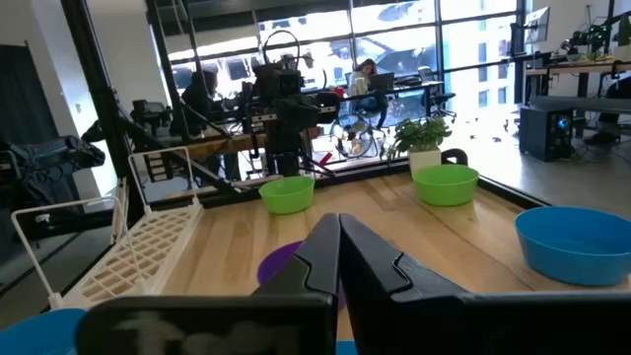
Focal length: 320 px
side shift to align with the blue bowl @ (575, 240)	right by 12.6 inches
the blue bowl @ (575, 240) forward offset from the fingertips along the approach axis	9.9 inches
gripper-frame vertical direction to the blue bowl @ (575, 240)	down
